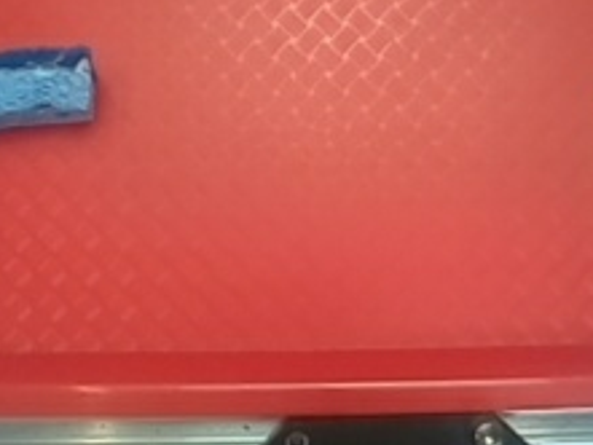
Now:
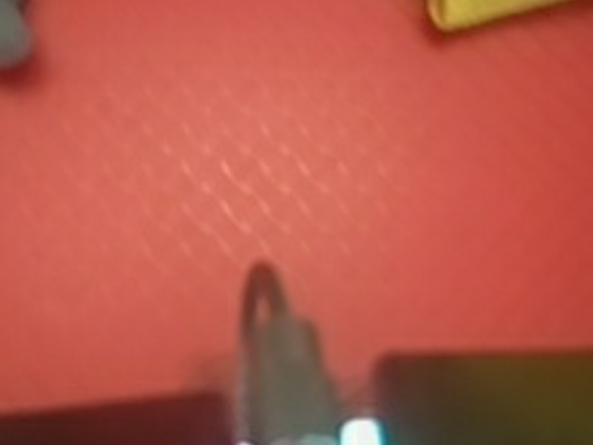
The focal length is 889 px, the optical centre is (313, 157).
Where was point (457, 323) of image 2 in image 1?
out of view
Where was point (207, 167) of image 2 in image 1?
out of view
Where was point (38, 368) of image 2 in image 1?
[307, 7]
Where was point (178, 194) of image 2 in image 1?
out of view
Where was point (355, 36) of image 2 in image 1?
out of view
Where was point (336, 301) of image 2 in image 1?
out of view
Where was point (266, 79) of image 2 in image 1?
out of view
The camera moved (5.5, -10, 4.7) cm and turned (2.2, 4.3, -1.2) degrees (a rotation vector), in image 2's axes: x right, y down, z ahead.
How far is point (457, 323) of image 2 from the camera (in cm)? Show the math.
Same point in image 1: out of view, so can't triangulate
Estimated depth ≈ 26.6 cm
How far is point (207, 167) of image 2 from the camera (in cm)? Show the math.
Same point in image 1: out of view, so can't triangulate
Estimated depth ≈ 26.6 cm
